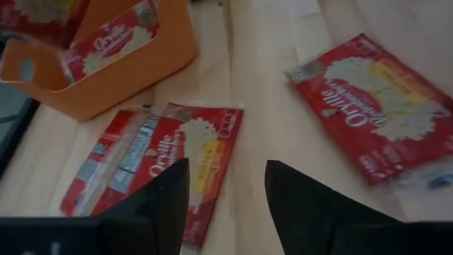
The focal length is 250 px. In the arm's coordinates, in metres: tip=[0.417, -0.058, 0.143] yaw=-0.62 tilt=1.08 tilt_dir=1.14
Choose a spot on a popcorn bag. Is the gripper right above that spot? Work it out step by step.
Popcorn bag: pixel (383, 112)
Where the gripper would land: (279, 254)
Offset right in the image ≈ 0.119 m
Offset up in the image ≈ 0.106 m
Image right, in the arm's axes = (cos(yaw), sin(yaw)) = (cos(-0.62), sin(-0.62)) = (0.814, -0.581)
Image up, in the arm's axes = (-sin(yaw), cos(yaw)) = (0.581, 0.814)
Move = offset right × image right + offset up × image up = 0.119 × (0.814, -0.581) + 0.106 × (0.581, 0.814) = (0.158, 0.017) m
New position = tip + move = (0.417, -0.058) + (0.158, 0.017) = (0.575, -0.041) m
Distance to move = √(0.158² + 0.017²) = 0.159 m
Lined up (within 0.02 m)? 0.159 ≥ 0.02, so no
